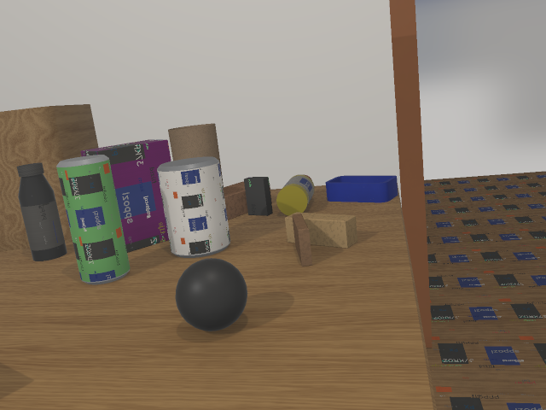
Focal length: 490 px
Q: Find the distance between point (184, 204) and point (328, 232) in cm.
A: 16.7
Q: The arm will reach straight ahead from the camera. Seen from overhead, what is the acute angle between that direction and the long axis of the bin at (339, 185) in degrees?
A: 55
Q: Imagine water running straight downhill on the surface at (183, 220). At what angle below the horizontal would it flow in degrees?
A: 90
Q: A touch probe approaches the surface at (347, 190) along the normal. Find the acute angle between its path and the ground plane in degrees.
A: 0
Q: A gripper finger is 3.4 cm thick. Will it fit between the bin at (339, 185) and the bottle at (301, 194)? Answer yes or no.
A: no
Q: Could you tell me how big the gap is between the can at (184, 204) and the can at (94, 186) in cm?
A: 5.4
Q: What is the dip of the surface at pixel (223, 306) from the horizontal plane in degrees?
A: 90
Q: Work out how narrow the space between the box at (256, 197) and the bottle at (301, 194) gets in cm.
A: 1.3
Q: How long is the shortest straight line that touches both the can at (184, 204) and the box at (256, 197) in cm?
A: 11.6
